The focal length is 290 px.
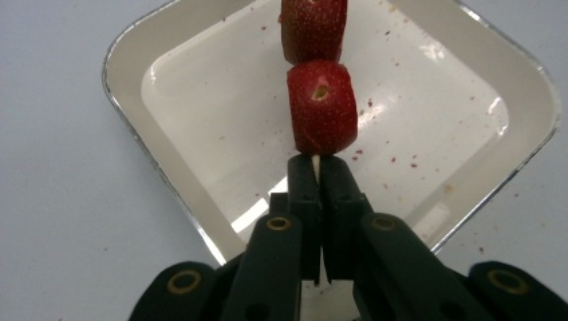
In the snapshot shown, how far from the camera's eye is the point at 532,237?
0.381ft

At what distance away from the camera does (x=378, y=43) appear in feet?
0.475

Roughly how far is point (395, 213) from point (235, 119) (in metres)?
0.079

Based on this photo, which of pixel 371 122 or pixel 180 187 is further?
pixel 371 122

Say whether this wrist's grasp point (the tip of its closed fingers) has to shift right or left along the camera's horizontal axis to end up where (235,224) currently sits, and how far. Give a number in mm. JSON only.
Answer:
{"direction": "left", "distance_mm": 29}

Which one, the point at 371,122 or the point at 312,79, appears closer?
the point at 312,79

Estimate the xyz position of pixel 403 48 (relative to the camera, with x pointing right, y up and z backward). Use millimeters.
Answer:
(60, 56, -144)

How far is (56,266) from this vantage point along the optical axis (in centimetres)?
11.2

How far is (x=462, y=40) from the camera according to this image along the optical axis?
0.138 metres

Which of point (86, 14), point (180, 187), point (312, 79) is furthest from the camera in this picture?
point (86, 14)

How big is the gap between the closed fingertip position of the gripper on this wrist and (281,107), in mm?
38

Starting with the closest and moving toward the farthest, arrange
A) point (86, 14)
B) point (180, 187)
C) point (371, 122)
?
point (180, 187)
point (371, 122)
point (86, 14)

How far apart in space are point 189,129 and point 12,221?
8.0 cm

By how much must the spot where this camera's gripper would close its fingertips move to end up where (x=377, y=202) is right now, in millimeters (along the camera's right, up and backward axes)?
(28, -10, -4)

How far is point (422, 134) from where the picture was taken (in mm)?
128

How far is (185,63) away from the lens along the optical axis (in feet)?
0.462

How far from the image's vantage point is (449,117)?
0.131 metres

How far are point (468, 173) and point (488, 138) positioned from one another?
21 mm

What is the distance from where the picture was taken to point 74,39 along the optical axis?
14.9 centimetres

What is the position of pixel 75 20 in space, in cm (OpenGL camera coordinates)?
(-11.1, 7.5, -15.3)

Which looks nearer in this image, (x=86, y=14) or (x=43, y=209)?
(x=43, y=209)

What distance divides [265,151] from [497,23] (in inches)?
5.67

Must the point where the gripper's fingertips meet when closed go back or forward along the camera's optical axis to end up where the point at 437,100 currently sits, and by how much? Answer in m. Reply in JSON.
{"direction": "forward", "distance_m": 0.021}

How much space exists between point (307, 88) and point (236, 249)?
63 millimetres

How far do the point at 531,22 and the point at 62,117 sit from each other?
24.2 centimetres

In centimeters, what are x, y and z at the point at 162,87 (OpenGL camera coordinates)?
(-5.7, 3.5, -13.6)

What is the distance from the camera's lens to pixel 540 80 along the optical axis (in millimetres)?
121
